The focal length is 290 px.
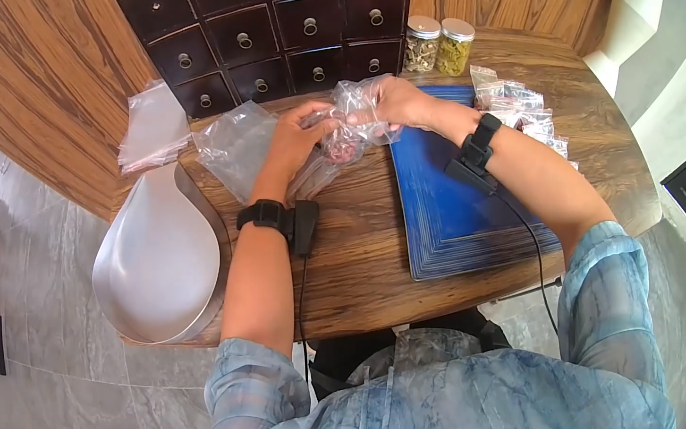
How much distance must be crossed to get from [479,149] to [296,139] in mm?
227

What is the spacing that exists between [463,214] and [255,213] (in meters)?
0.30

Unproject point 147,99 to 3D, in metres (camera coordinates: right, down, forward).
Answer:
(-0.429, -0.255, 0.496)

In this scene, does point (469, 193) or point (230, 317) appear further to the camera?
point (469, 193)

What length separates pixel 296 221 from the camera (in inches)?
14.36

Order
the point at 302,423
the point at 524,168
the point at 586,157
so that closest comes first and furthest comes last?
the point at 302,423, the point at 524,168, the point at 586,157

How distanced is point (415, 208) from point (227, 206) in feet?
0.90

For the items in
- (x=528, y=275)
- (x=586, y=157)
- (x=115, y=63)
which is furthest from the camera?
(x=115, y=63)

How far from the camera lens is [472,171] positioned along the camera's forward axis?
33.4cm

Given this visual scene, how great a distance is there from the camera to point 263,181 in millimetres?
359

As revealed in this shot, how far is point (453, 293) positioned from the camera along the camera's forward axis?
0.36 meters

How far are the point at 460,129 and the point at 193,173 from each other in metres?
0.41

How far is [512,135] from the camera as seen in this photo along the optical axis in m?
0.27

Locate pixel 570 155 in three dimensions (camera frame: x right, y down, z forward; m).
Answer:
(0.434, -0.108, 0.417)

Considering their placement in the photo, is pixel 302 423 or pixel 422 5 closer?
pixel 302 423

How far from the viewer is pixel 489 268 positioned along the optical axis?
36.3cm

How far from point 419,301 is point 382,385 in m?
0.12

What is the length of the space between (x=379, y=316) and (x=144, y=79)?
0.79 m

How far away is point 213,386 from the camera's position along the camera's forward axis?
0.24m

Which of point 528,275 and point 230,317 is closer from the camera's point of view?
point 230,317

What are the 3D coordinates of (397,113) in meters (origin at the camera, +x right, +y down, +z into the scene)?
(0.068, -0.124, 0.340)

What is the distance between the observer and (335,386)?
43.3cm

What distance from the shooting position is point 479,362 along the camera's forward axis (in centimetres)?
26.3
